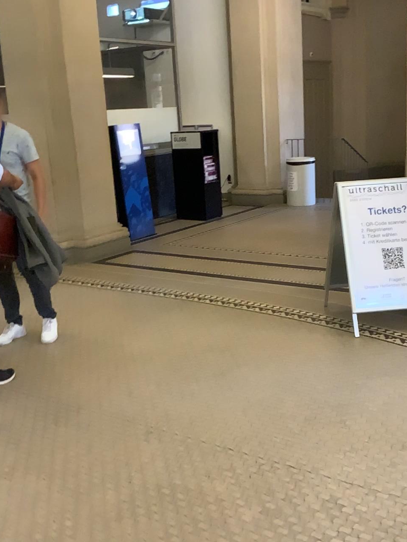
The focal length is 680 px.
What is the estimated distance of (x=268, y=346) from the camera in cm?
439

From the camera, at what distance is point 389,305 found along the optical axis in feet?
14.7

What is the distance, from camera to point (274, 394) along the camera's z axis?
367cm

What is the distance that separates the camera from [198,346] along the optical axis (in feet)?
14.6

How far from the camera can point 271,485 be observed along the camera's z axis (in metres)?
2.79

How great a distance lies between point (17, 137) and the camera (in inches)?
158

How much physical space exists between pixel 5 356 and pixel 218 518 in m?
2.33

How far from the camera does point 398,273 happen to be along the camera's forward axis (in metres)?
4.56

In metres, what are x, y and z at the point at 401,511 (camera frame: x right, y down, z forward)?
(0.75, 0.91, 2.55)

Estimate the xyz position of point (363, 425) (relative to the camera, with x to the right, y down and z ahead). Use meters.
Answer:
(0.77, 0.74, 3.24)

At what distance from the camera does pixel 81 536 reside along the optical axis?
101 inches

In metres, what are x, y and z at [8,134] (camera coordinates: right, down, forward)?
(-1.14, -0.80, 3.98)

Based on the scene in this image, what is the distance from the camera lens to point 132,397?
12.3 ft

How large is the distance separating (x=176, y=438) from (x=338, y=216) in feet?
7.29
